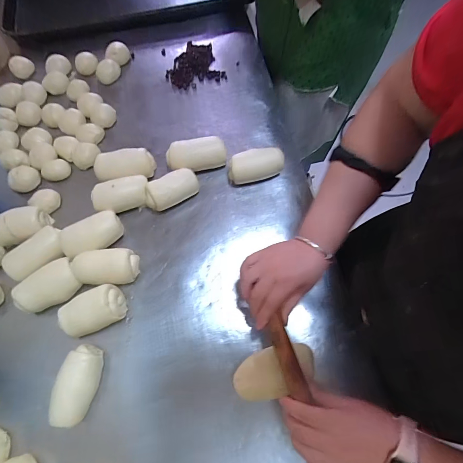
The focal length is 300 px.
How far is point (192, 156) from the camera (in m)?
0.525
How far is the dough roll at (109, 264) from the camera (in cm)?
46.8
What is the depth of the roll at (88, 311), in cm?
44.5
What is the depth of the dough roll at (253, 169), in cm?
52.5
